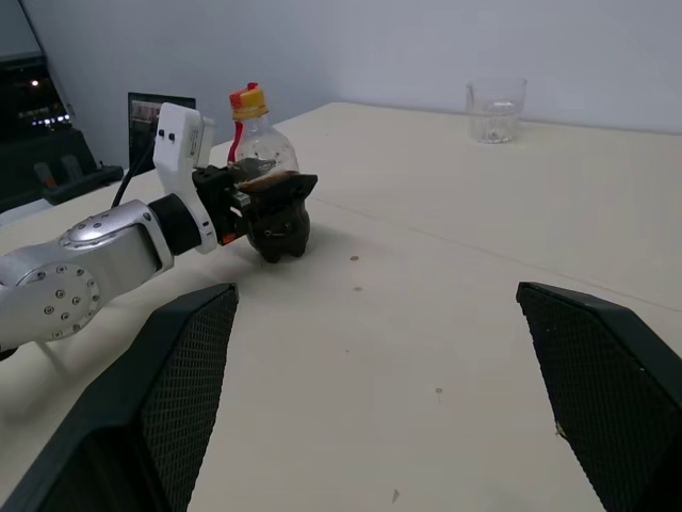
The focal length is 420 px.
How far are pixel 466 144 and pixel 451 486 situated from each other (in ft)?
1.749

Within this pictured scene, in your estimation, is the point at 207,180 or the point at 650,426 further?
the point at 207,180

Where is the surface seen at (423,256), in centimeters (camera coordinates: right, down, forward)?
(8.3, 0.3, 40.2)

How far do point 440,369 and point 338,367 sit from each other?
0.070m

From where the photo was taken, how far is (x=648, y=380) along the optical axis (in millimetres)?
62

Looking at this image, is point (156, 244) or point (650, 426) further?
point (156, 244)

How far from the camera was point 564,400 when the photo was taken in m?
0.084

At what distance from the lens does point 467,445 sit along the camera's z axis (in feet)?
0.773

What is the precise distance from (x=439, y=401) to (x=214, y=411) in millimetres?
207

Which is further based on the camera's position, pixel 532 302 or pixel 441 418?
pixel 441 418

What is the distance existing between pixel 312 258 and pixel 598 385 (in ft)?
1.165

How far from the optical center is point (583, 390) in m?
0.078

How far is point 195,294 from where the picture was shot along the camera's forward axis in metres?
0.090

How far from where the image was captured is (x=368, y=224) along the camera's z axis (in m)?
0.469

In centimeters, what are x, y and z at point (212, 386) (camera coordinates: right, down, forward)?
(-2.4, 2.7, 8.5)

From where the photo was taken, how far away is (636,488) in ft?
0.211

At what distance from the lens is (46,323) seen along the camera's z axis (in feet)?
0.882

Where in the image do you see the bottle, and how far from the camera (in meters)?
(260, 171), 0.366 meters
